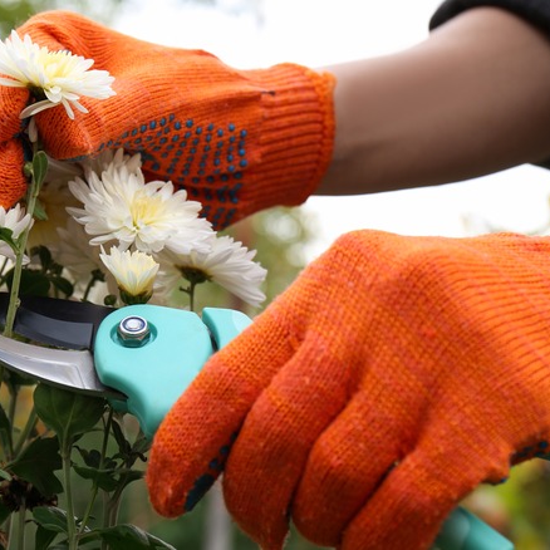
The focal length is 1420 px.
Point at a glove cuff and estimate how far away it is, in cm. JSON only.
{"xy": [284, 142], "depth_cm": 72.9}
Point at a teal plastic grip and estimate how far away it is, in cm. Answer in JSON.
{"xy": [152, 359], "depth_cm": 54.7}
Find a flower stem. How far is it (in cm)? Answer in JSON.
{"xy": [9, 320], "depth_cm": 56.0}
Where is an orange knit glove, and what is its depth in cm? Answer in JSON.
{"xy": [168, 122], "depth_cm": 65.7}
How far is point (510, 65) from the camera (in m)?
0.82
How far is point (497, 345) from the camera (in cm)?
51.1
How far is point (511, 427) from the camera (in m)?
0.50
